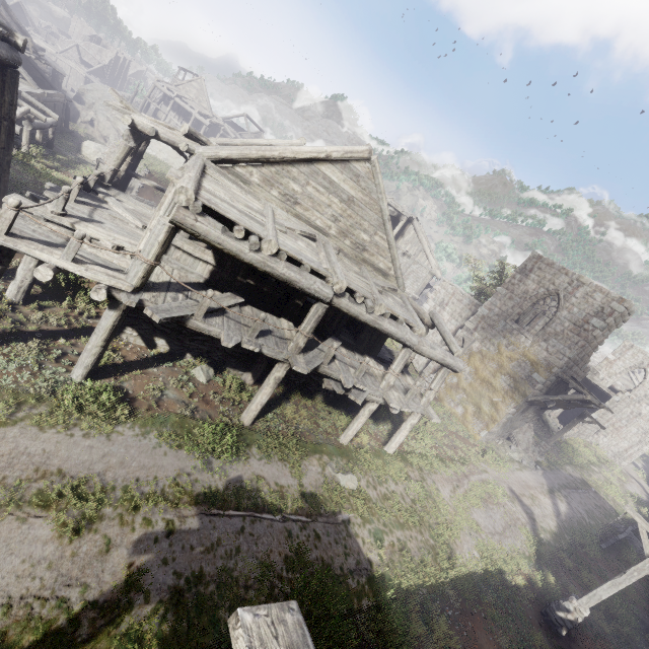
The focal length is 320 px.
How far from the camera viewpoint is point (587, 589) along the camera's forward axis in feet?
46.4

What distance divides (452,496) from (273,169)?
47.5ft

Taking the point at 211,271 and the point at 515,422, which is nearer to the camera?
the point at 211,271

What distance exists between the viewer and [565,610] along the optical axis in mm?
10969

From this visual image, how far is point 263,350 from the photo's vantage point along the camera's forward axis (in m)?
9.29

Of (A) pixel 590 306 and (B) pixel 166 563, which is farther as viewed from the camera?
(A) pixel 590 306

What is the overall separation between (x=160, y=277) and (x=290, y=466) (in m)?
6.65

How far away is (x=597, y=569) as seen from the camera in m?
15.9

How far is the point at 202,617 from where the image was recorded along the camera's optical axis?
5766 millimetres

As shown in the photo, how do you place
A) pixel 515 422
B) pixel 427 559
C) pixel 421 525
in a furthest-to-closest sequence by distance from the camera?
pixel 515 422
pixel 421 525
pixel 427 559

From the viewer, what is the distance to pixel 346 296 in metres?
9.88

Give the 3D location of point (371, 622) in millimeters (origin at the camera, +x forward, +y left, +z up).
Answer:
(7539, -1096, -6915)

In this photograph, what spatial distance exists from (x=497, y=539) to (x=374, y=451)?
6.01 m

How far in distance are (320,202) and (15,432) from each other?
942 centimetres

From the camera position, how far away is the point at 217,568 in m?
6.44

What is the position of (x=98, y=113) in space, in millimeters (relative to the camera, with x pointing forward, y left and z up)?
(42875, 29812, 27936)

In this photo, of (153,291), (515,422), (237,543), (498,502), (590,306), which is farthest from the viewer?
(515,422)

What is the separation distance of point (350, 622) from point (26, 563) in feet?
20.4

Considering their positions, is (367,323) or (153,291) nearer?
(153,291)

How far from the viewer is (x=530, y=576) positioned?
12.6 m

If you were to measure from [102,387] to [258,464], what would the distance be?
446 cm

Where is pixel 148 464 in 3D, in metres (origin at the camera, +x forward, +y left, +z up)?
(7.28, 3.95, -3.15)

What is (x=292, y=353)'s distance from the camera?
9.77 metres
